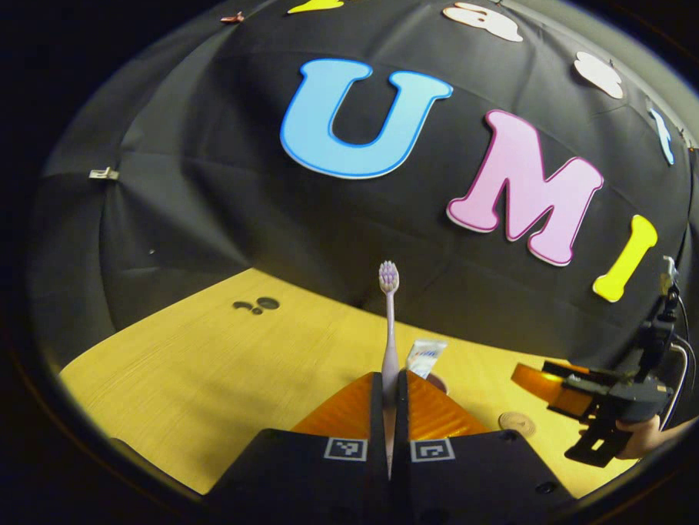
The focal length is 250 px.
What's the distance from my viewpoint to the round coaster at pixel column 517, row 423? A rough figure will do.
Depth: 0.28 meters.
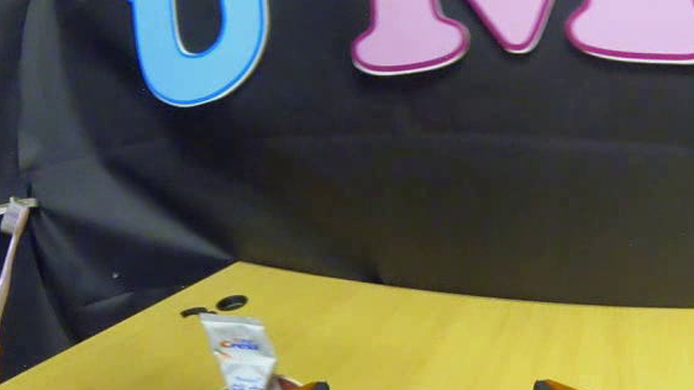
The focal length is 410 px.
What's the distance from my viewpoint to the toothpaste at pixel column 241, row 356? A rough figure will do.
Depth: 0.23 meters.
